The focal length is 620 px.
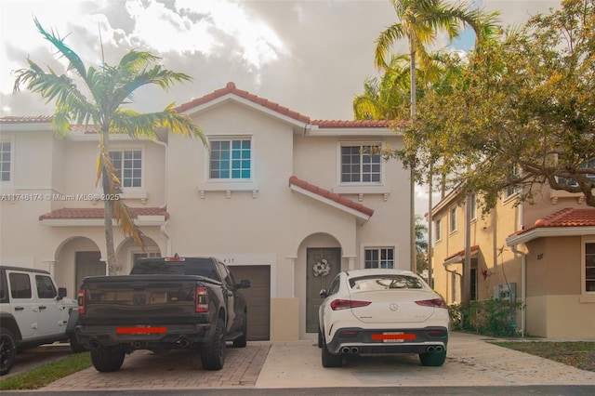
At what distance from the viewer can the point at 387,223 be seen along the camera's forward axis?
17.2 m

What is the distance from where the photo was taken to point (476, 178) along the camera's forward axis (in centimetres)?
1199

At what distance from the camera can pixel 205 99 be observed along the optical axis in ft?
54.5

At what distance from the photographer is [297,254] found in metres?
16.7

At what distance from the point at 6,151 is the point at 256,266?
7678 mm

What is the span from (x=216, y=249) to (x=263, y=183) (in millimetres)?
2168

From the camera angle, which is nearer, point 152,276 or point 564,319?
point 152,276

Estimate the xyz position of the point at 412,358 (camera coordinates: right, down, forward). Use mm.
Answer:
(2063, 2882, 11078)

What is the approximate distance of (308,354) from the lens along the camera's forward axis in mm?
12188

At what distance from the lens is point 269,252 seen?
53.7 feet

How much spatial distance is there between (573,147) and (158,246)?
36.0ft

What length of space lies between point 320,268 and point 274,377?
7.68m

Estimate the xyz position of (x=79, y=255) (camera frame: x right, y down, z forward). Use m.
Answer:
(-6.27, 1.64, 17.73)

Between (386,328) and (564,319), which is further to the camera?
(564,319)

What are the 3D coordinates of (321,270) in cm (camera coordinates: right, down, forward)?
(65, 198, 1694)

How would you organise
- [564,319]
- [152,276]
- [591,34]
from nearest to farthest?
[152,276] < [591,34] < [564,319]

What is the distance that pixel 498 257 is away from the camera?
2077 cm

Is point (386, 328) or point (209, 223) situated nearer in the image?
point (386, 328)

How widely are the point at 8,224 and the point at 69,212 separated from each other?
181cm

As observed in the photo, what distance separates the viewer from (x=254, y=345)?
47.1 feet

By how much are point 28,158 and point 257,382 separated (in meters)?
11.1

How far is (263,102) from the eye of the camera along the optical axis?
1661 cm

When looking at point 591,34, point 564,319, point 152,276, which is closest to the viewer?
point 152,276
